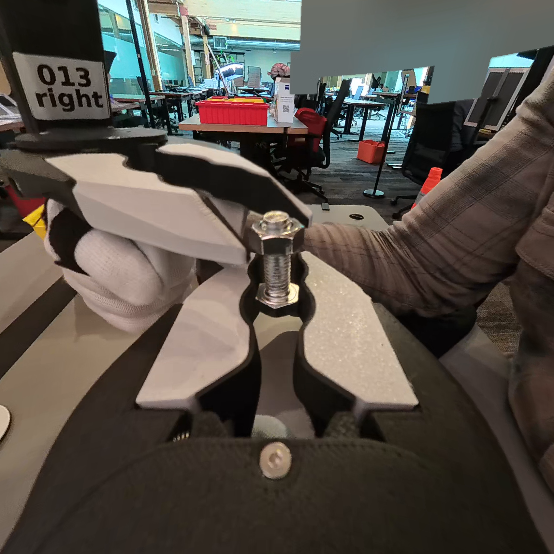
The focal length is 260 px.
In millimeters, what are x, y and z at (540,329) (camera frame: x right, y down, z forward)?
(238, 47, 237)

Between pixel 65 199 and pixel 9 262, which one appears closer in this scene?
pixel 65 199

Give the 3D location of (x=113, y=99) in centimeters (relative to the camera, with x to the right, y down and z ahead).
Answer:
(-201.0, -218.8, 324.8)

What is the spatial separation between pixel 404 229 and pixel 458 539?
0.925 feet

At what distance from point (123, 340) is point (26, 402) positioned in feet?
0.319

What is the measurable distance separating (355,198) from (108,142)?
10.038 ft

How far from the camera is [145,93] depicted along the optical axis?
2963 mm

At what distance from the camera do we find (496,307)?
5.044 ft

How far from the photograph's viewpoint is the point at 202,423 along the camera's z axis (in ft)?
0.189

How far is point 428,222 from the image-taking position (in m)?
0.265

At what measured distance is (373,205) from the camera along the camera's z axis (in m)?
2.760

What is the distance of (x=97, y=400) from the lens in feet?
0.206

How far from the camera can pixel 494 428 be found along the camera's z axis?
252mm

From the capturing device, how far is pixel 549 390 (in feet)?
0.731

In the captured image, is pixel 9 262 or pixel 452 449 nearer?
pixel 452 449

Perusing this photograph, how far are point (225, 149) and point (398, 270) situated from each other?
0.727 feet

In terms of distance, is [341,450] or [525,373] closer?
[341,450]

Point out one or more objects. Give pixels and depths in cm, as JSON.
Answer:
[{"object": "bolt", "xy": [276, 278], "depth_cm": 9.4}, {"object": "nut", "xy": [276, 238], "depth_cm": 8.1}]
